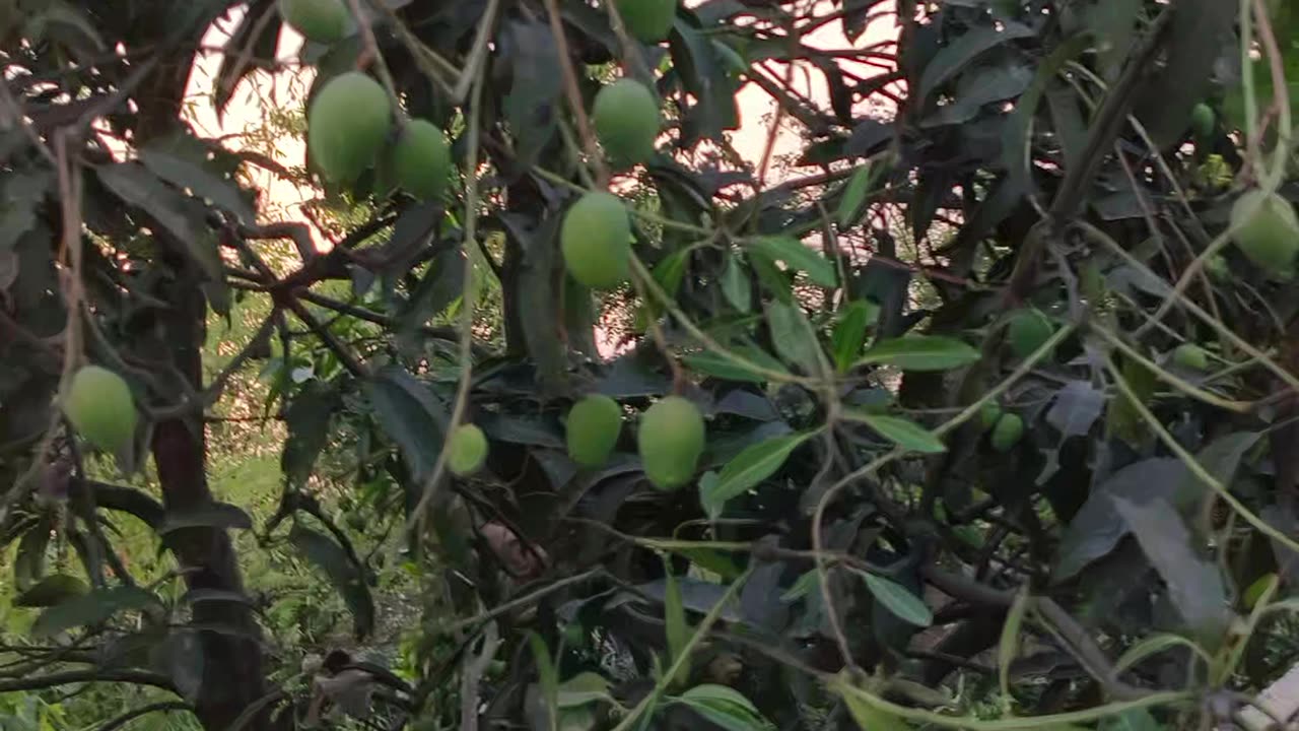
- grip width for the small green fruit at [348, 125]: 0.06 m
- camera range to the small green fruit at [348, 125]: 1.47 m
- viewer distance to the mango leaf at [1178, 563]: 1.52 m
